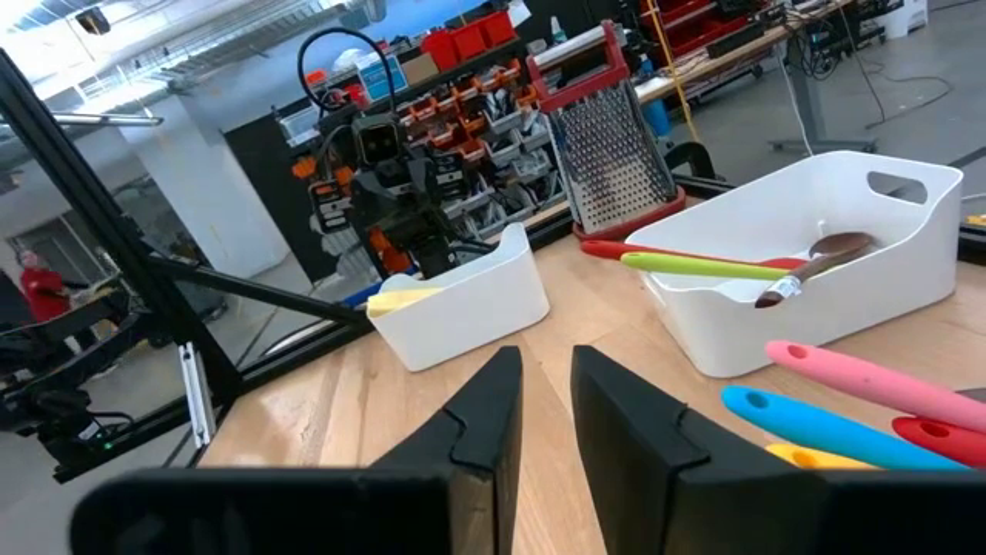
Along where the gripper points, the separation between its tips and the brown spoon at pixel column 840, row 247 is eleven inches.
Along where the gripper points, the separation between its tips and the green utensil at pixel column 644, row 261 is ten inches.
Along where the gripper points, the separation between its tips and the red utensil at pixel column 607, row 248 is ten inches.
